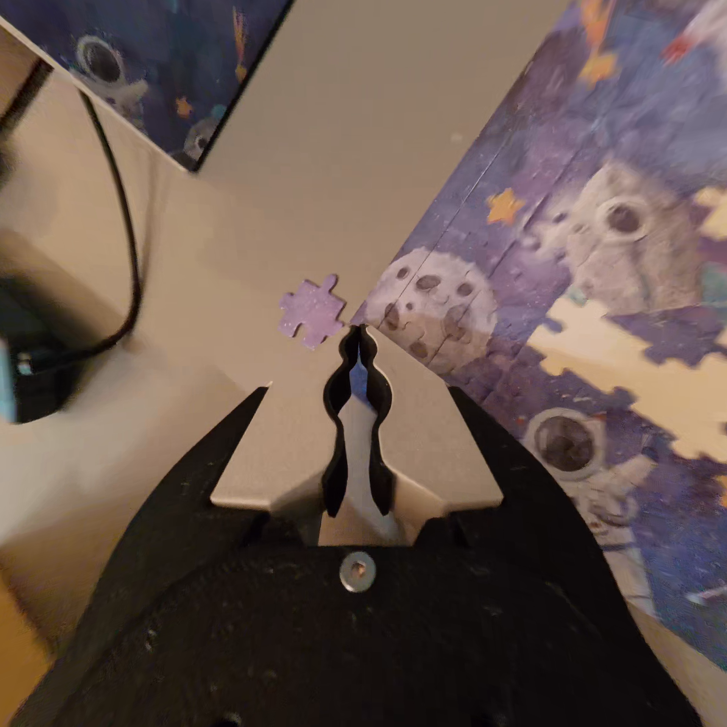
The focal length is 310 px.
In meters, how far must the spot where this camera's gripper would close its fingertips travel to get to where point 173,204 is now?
0.141

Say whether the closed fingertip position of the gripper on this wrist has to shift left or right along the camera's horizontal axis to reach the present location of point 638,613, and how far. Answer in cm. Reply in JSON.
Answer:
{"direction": "right", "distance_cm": 11.5}

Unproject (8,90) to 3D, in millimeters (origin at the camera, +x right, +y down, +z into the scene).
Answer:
(-246, -189, 211)

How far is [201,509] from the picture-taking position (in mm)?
63

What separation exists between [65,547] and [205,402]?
0.119m

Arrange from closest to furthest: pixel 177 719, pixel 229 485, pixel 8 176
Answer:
pixel 177 719 → pixel 229 485 → pixel 8 176

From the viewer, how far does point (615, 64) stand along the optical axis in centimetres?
14.3

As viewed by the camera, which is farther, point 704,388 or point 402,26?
point 402,26

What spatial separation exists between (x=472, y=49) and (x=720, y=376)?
0.632 feet

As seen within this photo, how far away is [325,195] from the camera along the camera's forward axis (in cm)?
16.5

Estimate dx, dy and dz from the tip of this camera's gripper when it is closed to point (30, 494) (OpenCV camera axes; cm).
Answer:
(-20.0, 9.3, 3.0)

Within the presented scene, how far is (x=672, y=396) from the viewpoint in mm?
131

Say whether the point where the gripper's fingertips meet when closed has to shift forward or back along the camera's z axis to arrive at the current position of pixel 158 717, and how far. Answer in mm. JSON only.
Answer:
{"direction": "back", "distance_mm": 116}

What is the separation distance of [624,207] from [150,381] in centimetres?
25.7

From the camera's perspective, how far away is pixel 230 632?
0.143 ft

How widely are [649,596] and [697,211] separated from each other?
6.55 inches

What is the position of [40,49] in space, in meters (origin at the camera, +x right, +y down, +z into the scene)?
(-0.128, -0.125, 0.121)

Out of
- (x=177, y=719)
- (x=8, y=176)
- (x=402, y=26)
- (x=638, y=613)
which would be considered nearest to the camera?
(x=177, y=719)

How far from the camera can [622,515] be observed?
0.432 ft

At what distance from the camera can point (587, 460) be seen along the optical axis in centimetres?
13.5

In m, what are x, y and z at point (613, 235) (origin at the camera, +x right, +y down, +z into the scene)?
(0.114, -0.058, 0.139)

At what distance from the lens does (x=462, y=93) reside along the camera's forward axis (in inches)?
6.11

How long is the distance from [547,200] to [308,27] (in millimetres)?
167

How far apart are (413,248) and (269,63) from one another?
0.142 meters

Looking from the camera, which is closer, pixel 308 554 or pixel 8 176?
pixel 308 554

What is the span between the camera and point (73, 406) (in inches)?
7.20

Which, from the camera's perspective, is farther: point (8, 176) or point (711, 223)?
point (8, 176)
